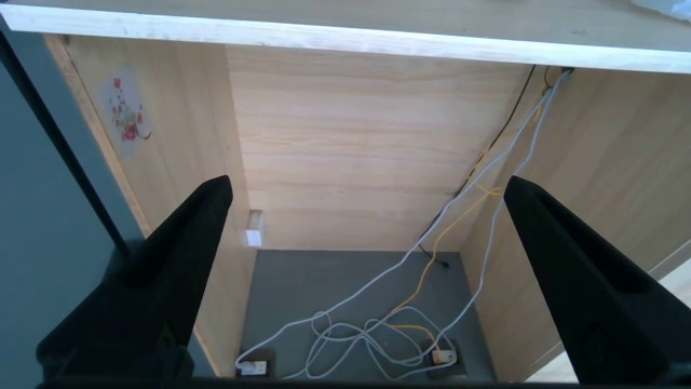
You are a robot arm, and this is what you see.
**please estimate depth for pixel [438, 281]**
About 128.4 centimetres from the camera.

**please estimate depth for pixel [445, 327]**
About 117.5 centimetres from the camera.

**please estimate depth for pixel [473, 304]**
About 123.9 centimetres from the camera.

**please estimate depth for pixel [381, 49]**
About 23.9 centimetres from the camera.

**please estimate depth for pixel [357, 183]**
About 109.7 centimetres from the camera.

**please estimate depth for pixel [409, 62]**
About 83.8 centimetres from the camera.

